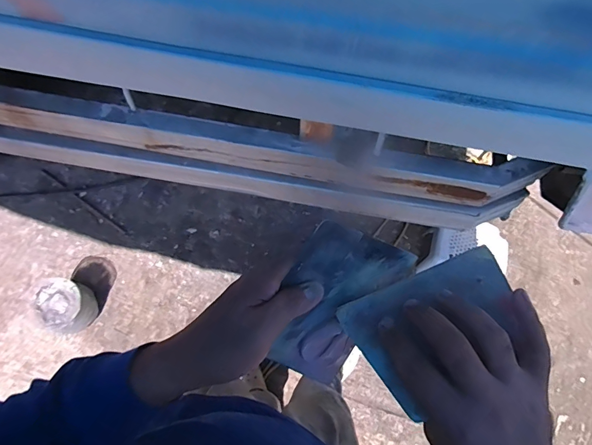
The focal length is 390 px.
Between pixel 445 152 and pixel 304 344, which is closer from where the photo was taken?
pixel 304 344

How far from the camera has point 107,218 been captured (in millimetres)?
1600

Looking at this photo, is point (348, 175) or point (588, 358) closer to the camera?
point (348, 175)

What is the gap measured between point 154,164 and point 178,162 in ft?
0.258

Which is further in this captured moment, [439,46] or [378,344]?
[439,46]

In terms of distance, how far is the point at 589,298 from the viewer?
1.639 meters

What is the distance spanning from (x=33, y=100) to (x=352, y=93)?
0.647 meters

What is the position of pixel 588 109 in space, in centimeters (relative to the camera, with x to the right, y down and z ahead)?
(33.5, -12.9, 45.5)

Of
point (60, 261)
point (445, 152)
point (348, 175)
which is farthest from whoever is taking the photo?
point (60, 261)

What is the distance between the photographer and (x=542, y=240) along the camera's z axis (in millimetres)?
1717

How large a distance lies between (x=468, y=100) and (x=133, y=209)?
1.460 metres

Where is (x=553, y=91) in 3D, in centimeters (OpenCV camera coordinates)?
(28.6, -14.5, 43.9)

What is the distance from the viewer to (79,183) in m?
1.650

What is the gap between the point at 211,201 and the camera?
5.539 ft

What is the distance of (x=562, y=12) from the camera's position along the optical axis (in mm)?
361

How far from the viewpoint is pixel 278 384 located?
1.374 meters

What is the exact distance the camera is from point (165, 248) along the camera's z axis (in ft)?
5.179

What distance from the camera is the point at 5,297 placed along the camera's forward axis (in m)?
1.478

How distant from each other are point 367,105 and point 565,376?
1.476 m

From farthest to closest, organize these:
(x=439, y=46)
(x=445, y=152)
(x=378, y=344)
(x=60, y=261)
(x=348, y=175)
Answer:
(x=60, y=261) → (x=348, y=175) → (x=445, y=152) → (x=439, y=46) → (x=378, y=344)

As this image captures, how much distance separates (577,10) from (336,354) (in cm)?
37.6

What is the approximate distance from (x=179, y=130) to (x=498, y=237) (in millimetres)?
1285

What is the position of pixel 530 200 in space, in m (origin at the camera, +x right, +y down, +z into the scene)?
(1.034, -0.095, 1.745)
